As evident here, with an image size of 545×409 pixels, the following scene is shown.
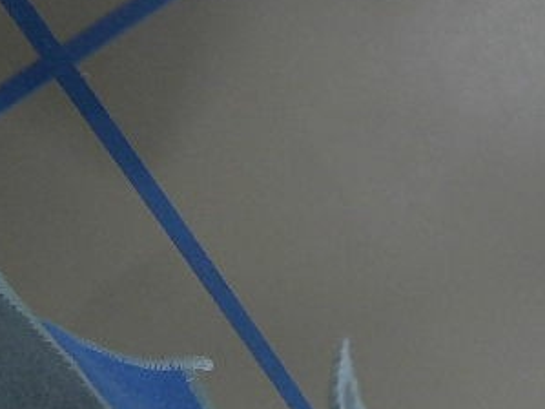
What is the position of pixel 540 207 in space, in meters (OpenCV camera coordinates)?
(0.166, 0.002, 0.514)

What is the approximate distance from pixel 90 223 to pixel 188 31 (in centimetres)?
10.2

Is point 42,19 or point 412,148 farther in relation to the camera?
point 412,148

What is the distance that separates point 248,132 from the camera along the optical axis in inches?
16.86

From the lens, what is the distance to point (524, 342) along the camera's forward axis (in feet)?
1.75

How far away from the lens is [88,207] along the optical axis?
1.328 feet

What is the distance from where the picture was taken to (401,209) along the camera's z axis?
47.4 cm

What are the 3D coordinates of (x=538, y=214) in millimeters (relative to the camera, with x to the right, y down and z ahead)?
(165, 6, 515)

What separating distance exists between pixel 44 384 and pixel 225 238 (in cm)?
23.1

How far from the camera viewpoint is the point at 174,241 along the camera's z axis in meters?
0.42

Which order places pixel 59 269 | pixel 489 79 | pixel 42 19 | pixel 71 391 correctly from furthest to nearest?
1. pixel 489 79
2. pixel 59 269
3. pixel 42 19
4. pixel 71 391

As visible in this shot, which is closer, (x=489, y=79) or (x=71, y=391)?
(x=71, y=391)

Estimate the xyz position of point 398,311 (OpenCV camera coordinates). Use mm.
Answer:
(73, 62, 488)

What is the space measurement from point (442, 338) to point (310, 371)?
8.8 cm

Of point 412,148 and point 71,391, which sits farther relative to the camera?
point 412,148

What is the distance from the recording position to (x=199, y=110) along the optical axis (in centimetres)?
41.5

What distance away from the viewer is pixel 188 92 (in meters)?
0.41

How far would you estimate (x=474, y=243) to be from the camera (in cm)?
50.0

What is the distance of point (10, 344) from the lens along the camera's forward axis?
226 millimetres

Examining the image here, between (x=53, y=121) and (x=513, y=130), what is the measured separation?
262 mm

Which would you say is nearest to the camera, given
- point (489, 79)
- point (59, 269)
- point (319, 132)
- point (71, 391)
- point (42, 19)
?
point (71, 391)

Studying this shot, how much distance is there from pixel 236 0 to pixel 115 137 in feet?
0.29

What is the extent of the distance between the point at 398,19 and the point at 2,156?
0.691 ft
